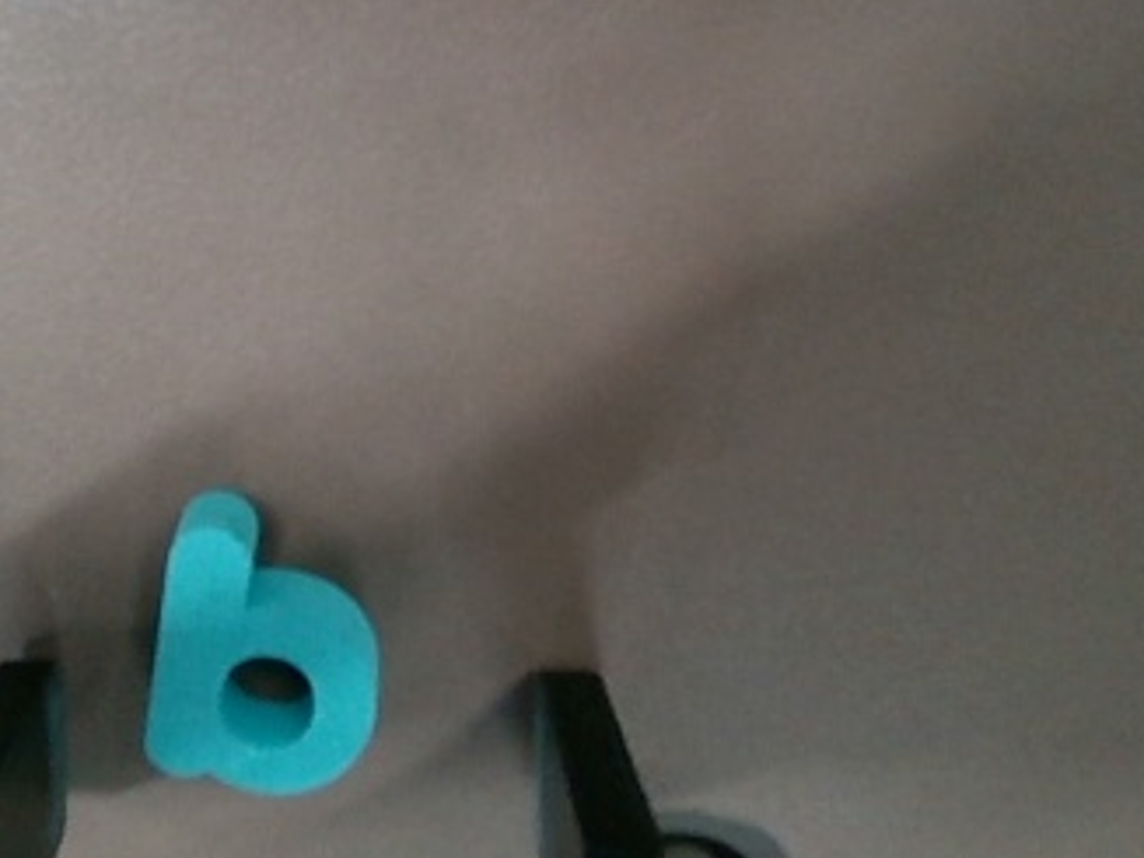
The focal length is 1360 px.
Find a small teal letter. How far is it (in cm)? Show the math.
Location: (232, 614)
Edge pixels: (158, 631), (381, 660)
Apparent span = sqrt((381 - 158)**2 + (660 - 631)**2) = 225 px
Actual span ~ 2.4 cm
Distance = focal length * actual span / apparent span = 1360 * 2.4 / 225 = 14.5 cm
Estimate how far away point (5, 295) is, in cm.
14.1
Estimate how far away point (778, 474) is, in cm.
14.2
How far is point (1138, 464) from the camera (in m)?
0.14
